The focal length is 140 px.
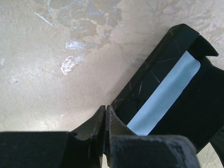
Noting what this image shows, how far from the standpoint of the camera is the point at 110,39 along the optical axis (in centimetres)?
15.2

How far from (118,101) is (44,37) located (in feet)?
0.35

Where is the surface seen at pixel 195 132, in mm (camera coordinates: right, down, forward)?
(93, 54, 153)

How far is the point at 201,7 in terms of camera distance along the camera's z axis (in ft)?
0.51

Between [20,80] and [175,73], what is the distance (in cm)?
18.0

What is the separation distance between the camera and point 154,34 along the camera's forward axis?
0.16 m

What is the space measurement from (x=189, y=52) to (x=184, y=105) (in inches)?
2.55

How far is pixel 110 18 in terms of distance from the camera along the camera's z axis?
14.6 centimetres

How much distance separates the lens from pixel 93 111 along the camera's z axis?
17.3cm

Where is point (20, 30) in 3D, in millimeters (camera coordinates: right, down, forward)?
(-96, -56, 137)

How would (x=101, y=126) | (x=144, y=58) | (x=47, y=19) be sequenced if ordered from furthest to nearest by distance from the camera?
(x=144, y=58), (x=47, y=19), (x=101, y=126)

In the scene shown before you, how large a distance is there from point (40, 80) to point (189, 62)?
0.581ft

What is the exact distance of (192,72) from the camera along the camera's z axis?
0.17 meters

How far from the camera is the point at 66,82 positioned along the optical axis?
0.520 ft

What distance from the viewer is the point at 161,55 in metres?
0.14

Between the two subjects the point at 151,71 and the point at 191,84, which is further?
the point at 191,84

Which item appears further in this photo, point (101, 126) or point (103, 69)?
point (103, 69)

